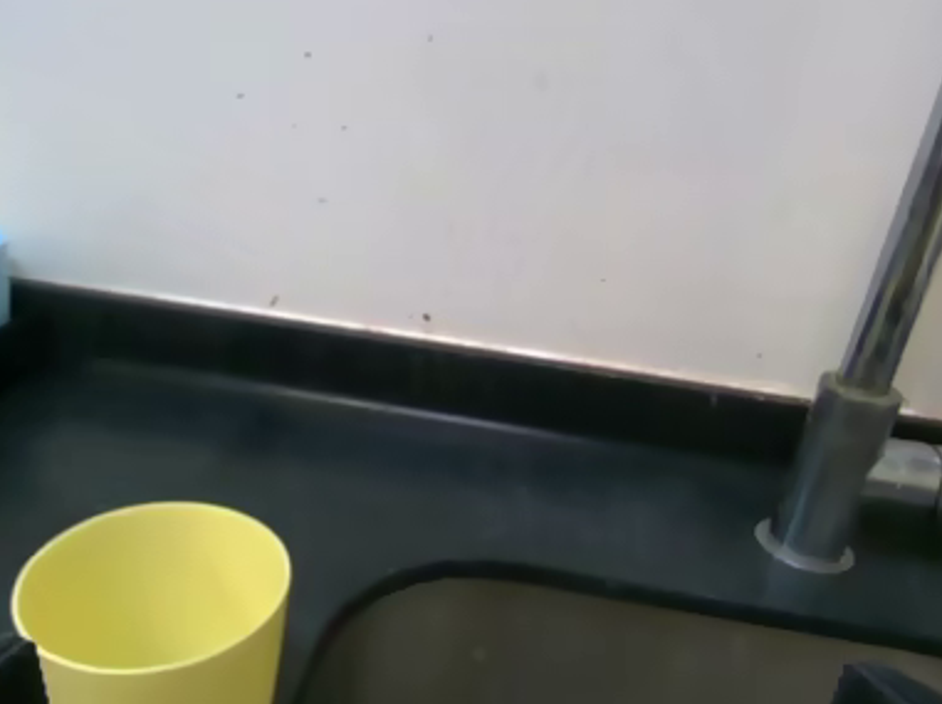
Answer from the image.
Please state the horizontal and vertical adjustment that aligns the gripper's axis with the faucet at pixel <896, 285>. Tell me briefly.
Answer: Move the gripper 7.7 inches right and 1.8 inches down.
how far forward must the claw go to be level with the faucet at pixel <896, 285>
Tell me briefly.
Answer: Roughly 10.7 inches ahead of the tips.
